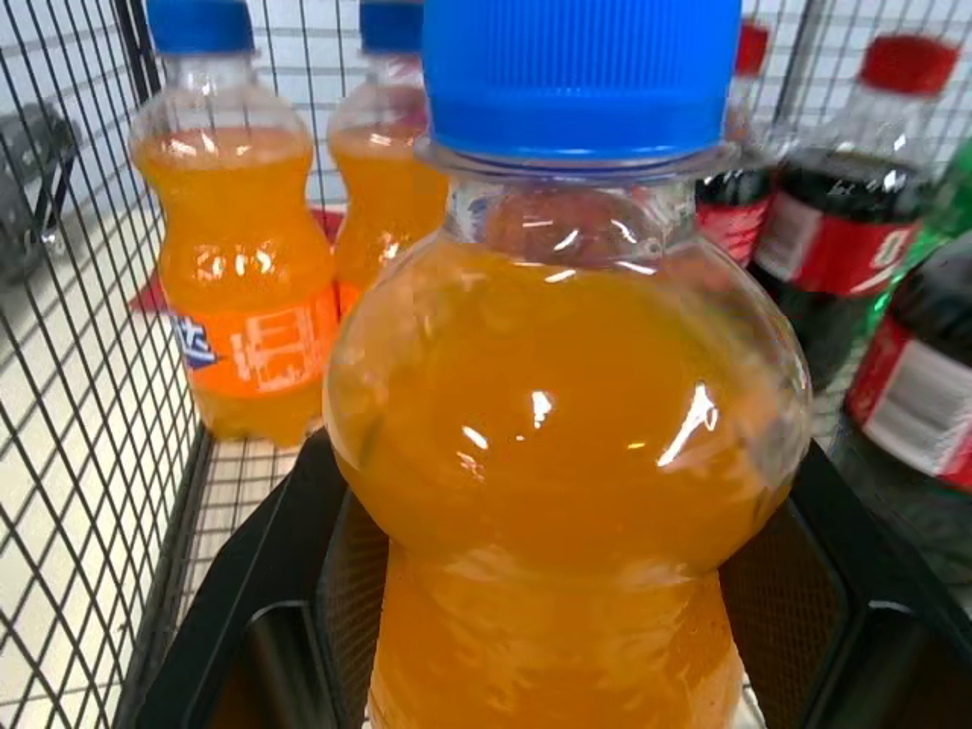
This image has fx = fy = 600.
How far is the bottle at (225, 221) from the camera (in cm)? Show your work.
True size ≈ 5.2 cm
Edge pixels: (165, 235), (305, 203)
Size in pixels = √((305 − 165)² + (235 − 203)²) = 144 px
Depth = focal length × true size ÷ size in pixels = 600 × 5.2 ÷ 144 = 21.7 cm
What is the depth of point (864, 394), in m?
0.184
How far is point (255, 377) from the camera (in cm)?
23.6
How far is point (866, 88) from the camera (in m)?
0.233
